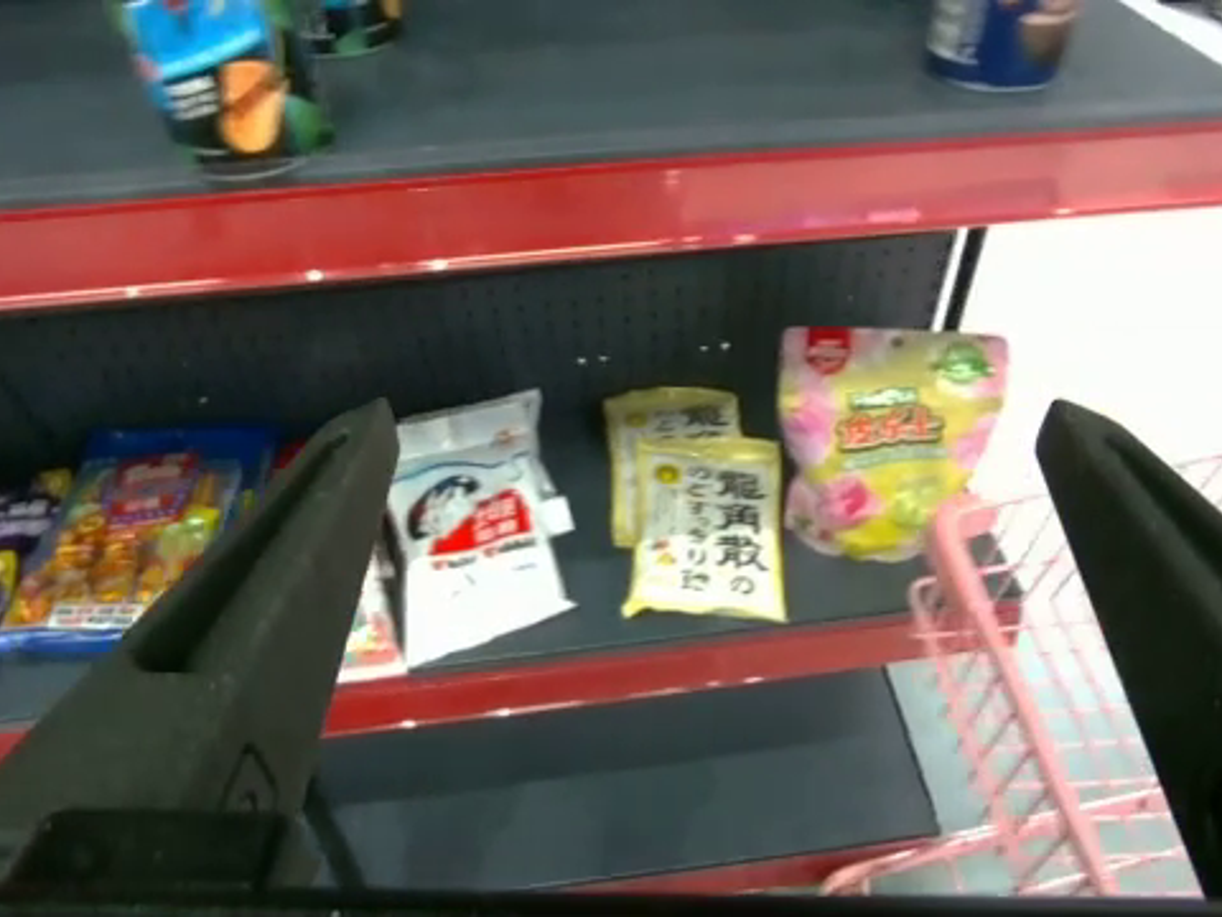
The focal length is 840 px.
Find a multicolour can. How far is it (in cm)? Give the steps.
Position in the image: (999, 39)
Opposite edges: (927, 45), (1065, 45)
Apparent size = 1065 - 927 = 138 px
True size ≈ 6.5 cm
Depth = focal length · true size / apparent size = 840 · 6.5 / 138 = 39.6 cm
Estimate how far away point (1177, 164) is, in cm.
41.7
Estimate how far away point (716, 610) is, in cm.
69.5
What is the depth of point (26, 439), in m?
0.808
